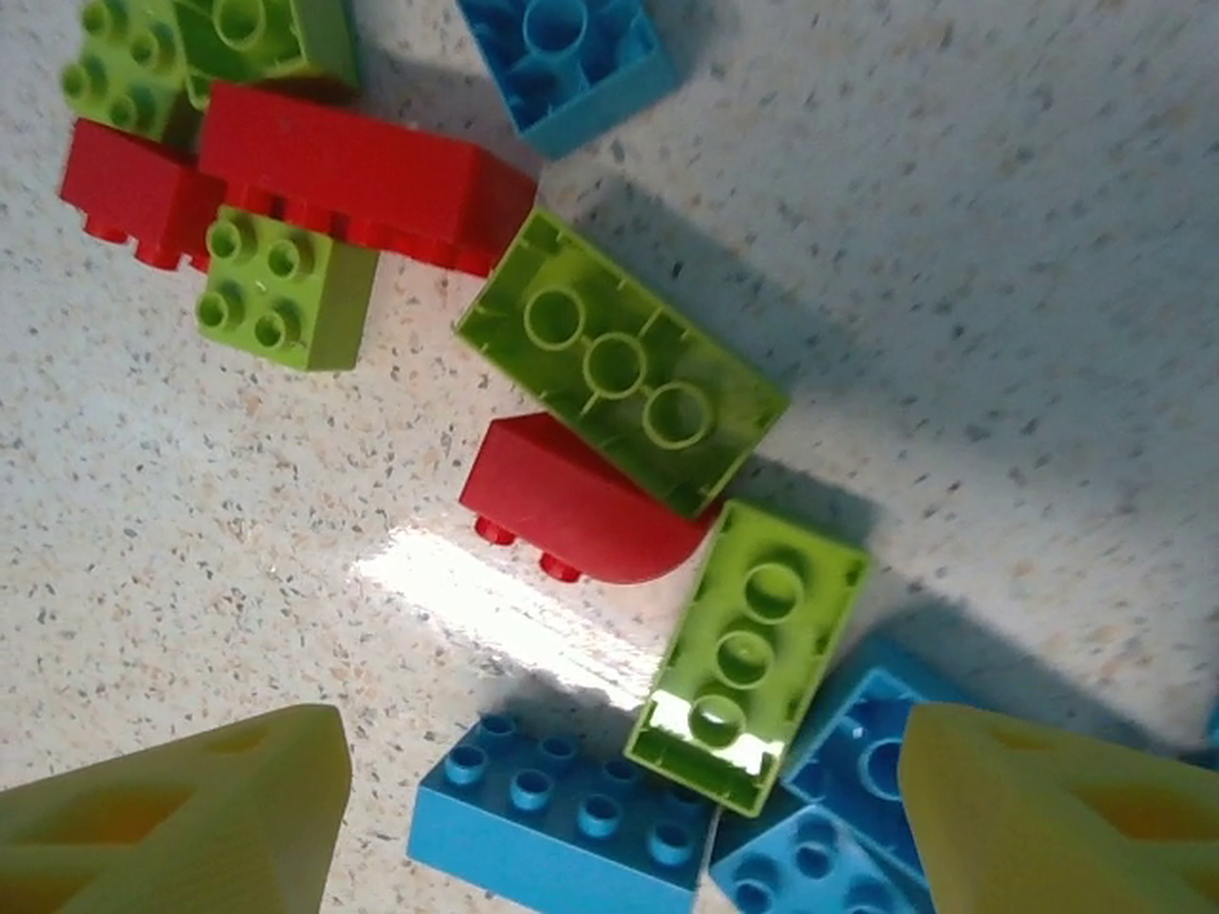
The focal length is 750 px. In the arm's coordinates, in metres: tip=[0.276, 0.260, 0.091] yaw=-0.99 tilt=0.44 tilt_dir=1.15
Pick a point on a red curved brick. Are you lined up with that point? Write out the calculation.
Red curved brick: at (574, 503)
Spot straight below the gripper: (705, 592)
Error right in the picture ≈ -0.023 m
Error up in the picture ≈ 0.022 m
Picture right, in the arm's axes = (cos(yaw), sin(yaw)) = (cos(-0.99), sin(-0.99)) = (0.549, -0.836)
Picture up, in the arm's axes = (-sin(yaw), cos(yaw)) = (0.836, 0.549)
Move = error right × picture right + error up × picture up = -0.023 × (0.549, -0.836) + 0.022 × (0.836, 0.549) = (0.006, 0.031) m
Goal = tip + move = (0.276, 0.260) + (0.006, 0.031) = (0.282, 0.291) m
Distance to move = √(0.006² + 0.031²) = 0.032 m
Lined up (within 0.02 m)? 0.032 ≥ 0.02, so no
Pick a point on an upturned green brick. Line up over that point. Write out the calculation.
Upturned green brick: at (747, 650)
Spot straight below the gripper: (705, 592)
Error right in the picture ≈ 0.008 m
Error up in the picture ≈ -0.013 m
Picture right, in the arm's axes = (cos(yaw), sin(yaw)) = (cos(-0.99), sin(-0.99)) = (0.549, -0.836)
Picture up, in the arm's axes = (-sin(yaw), cos(yaw)) = (0.836, 0.549)
Move = error right × picture right + error up × picture up = 0.008 × (0.549, -0.836) + (-0.013) × (0.836, 0.549) = (-0.006, -0.014) m
Goal = tip + move = (0.276, 0.260) + (-0.006, -0.014) = (0.270, 0.246) m
Distance to move = √((-0.006)² + (-0.014)²) = 0.015 m
Already lined up (within 0.02 m)? 0.015 < 0.02, so yes
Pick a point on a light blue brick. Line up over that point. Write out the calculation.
Light blue brick: at (562, 829)
Spot straight below the gripper: (705, 592)
Error right in the picture ≈ -0.028 m
Error up in the picture ≈ -0.048 m
Picture right, in the arm's axes = (cos(yaw), sin(yaw)) = (cos(-0.99), sin(-0.99)) = (0.549, -0.836)
Picture up, in the arm's axes = (-sin(yaw), cos(yaw)) = (0.836, 0.549)
Move = error right × picture right + error up × picture up = -0.028 × (0.549, -0.836) + (-0.048) × (0.836, 0.549) = (-0.056, -0.003) m
Goal = tip + move = (0.276, 0.260) + (-0.056, -0.003) = (0.220, 0.257) m
Distance to move = √((-0.056)² + (-0.003)²) = 0.056 m
Already lined up (within 0.02 m)? 0.056 ≥ 0.02, so no
